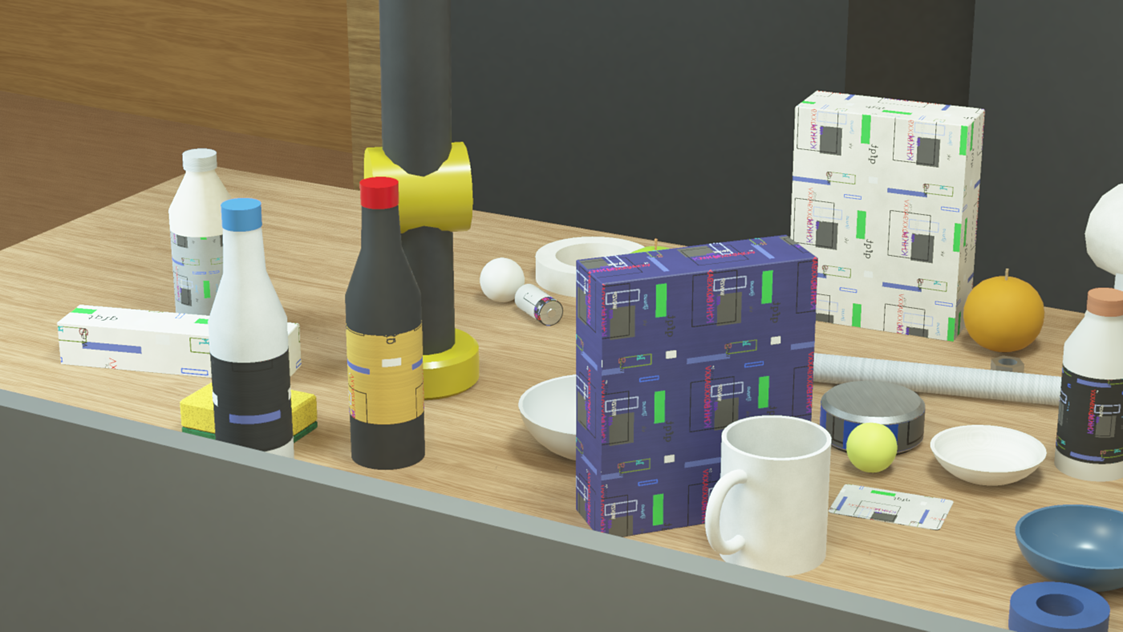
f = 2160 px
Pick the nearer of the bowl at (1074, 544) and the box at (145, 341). the bowl
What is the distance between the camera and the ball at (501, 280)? approx. 2.05 m
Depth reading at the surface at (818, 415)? approx. 1.82 m
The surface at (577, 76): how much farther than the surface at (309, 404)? approx. 0.98 m
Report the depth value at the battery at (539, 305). approx. 2.01 m
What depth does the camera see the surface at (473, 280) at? approx. 2.14 m
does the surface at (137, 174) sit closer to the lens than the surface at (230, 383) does no
